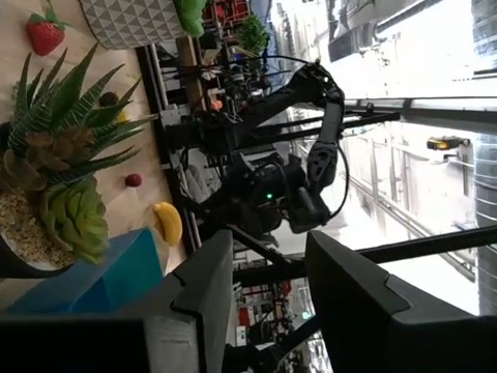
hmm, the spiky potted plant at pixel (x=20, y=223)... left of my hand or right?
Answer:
Left.
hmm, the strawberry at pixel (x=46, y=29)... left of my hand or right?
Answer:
Left.
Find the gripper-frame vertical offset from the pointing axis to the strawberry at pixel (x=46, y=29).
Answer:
Up 0.092 metres.
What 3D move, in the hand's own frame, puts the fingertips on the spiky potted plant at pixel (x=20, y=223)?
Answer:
Left 0.141 metres, then down 0.029 metres, then forward 0.078 metres.
